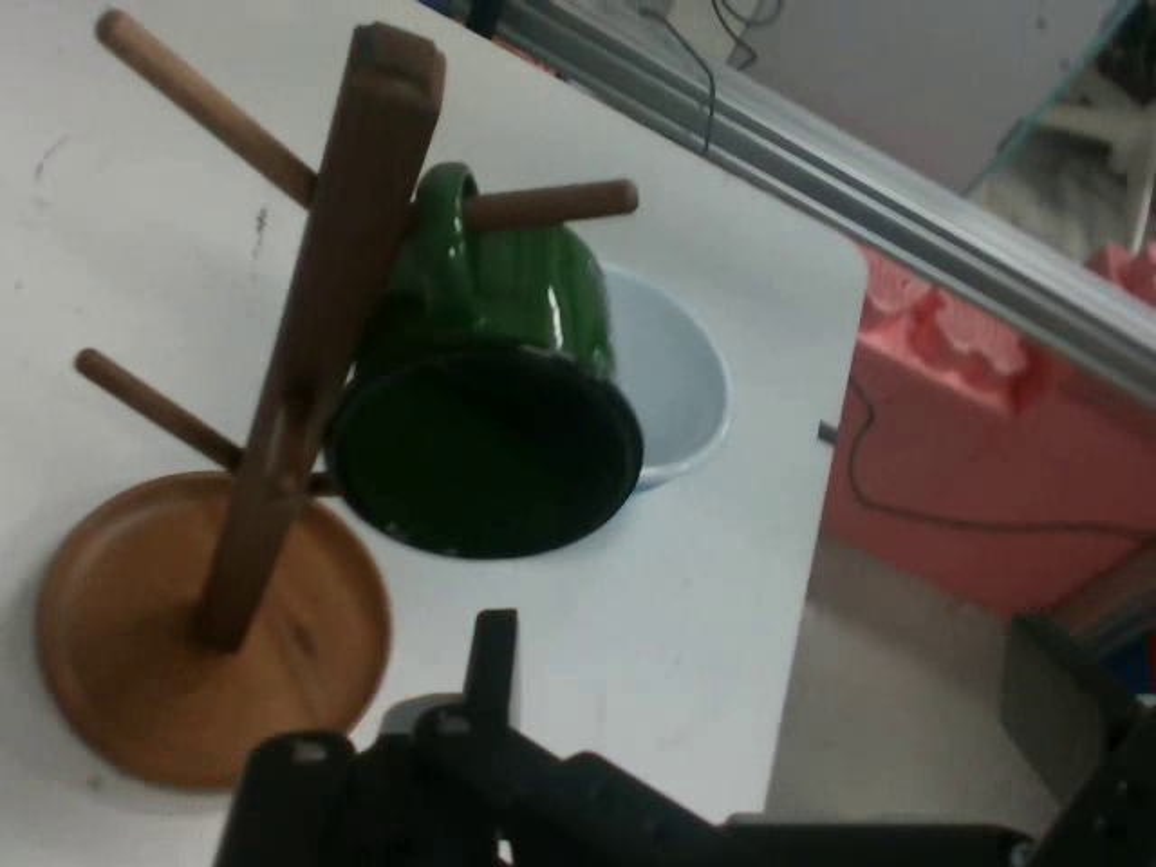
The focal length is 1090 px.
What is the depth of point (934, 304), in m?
1.23
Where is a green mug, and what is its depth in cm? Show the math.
Position in the image: (483, 438)
Edge pixels: (367, 329), (638, 429)
Apparent size = sqrt((638 - 367)**2 + (429 - 329)**2) = 289 px
Physical size ~ 8.2 cm
Distance = focal length * physical size / apparent size = 1090 * 8.2 / 289 = 30.9 cm
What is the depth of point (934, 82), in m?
1.12
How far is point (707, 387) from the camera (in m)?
0.61
